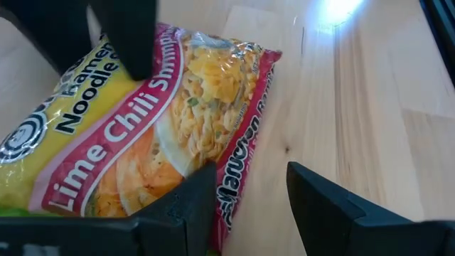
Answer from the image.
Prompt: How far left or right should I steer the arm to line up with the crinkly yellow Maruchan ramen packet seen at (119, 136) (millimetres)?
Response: Left: 57 mm.

